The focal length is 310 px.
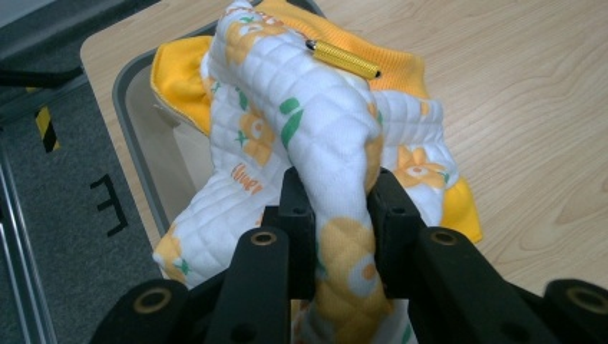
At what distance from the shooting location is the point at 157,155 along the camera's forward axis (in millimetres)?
280

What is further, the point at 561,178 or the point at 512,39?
the point at 512,39

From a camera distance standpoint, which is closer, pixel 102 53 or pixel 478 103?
pixel 478 103

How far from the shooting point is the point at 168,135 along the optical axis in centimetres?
33.1

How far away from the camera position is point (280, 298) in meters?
0.055

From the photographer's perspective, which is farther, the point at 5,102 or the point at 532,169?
the point at 5,102

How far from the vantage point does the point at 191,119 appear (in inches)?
7.00

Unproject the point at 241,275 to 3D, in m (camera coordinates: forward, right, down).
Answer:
(0.061, -0.012, 0.020)

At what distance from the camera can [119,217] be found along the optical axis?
0.946 m

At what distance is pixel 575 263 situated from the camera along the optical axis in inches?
10.85

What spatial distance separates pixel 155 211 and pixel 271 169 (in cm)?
14.9

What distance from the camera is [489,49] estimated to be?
0.344 m

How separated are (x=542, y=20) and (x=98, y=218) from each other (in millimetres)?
1131

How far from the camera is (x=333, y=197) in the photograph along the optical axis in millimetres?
80

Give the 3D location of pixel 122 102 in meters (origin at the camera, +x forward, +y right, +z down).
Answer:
(0.268, -0.157, -0.061)

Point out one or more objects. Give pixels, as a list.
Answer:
- yellow rod (343, 59)

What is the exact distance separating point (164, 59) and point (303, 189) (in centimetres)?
13.9

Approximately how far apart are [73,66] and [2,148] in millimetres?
362
